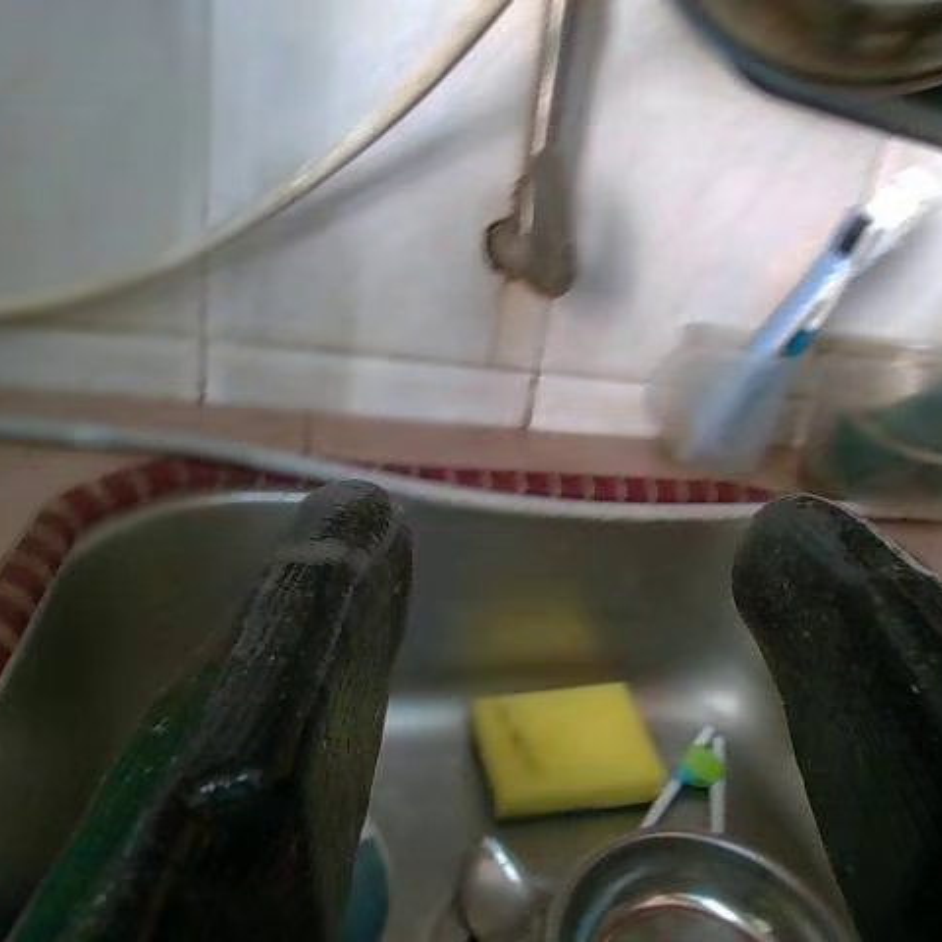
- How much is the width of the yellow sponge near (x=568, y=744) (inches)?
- My estimate is 3.9 in.
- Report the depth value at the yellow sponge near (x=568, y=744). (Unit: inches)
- It's roughly 17.0 in from the lens.
